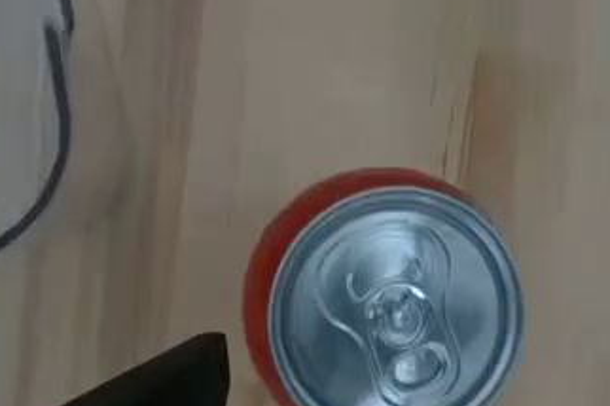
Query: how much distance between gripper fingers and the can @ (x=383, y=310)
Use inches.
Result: 0.8
